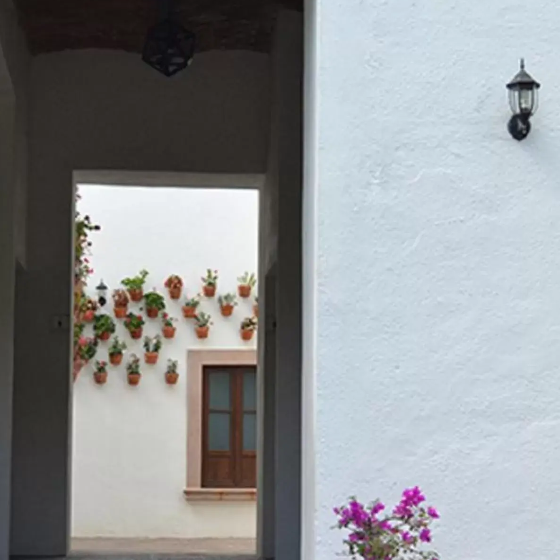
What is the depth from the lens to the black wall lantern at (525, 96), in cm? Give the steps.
Opposite edges: (524, 59), (512, 137)
Physical size across the view: about 29.2 cm
Apparent size = sqrt((524 - 512)^2 + (137 - 59)^2) = 79 px
Focal length: about 1570 px
Depth = focal length * physical size / apparent size = 1570 * 29.2 / 79 = 580.3 cm
